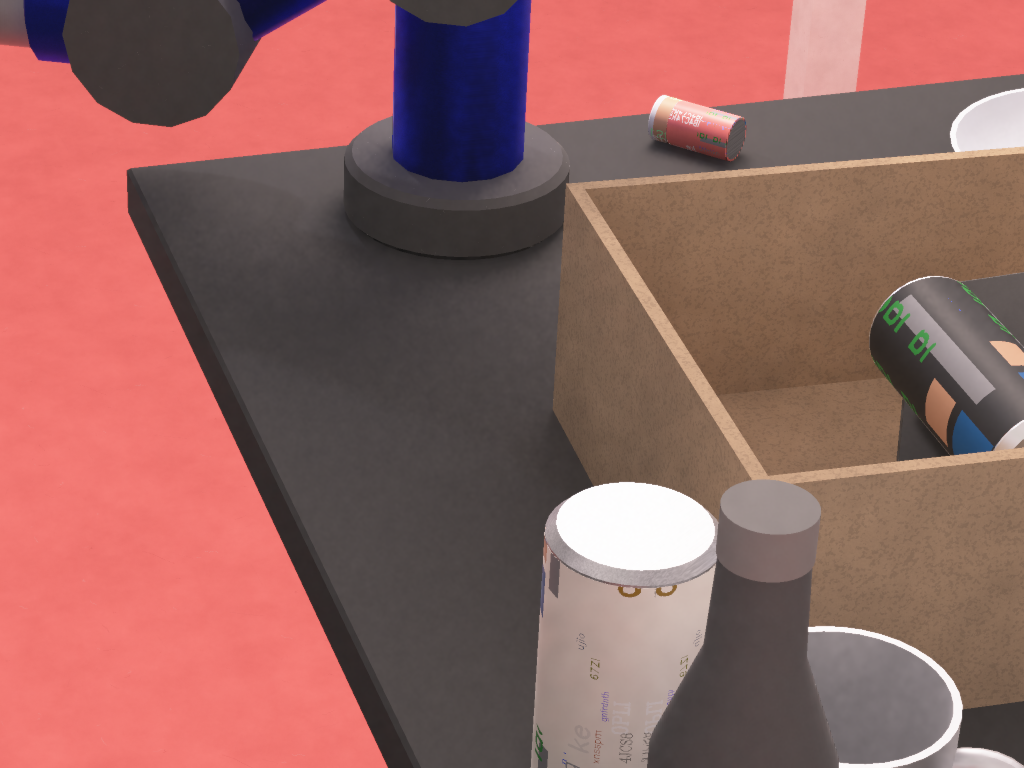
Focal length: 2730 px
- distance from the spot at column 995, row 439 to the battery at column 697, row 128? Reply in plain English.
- Around 482 millimeters.
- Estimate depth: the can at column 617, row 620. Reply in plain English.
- 979 millimeters or so.
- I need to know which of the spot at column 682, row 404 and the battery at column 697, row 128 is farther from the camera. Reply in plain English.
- I'd go with the battery at column 697, row 128.
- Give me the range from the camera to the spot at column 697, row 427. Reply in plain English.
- 1090 millimeters or so.
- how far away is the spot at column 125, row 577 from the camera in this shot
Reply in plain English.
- About 2515 millimeters from the camera.
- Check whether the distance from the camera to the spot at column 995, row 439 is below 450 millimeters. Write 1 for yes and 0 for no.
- 0
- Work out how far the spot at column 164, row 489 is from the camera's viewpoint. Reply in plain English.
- The camera is 2646 millimeters from the spot at column 164, row 489.
